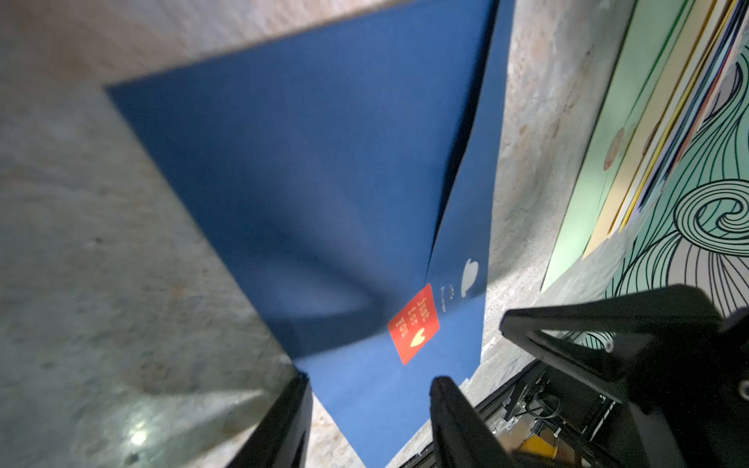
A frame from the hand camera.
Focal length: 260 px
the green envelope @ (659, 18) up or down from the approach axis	up
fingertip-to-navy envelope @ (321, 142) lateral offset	1.2 centimetres left
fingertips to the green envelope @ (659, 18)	25.9 centimetres
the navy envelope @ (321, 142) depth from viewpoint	6.7 centimetres
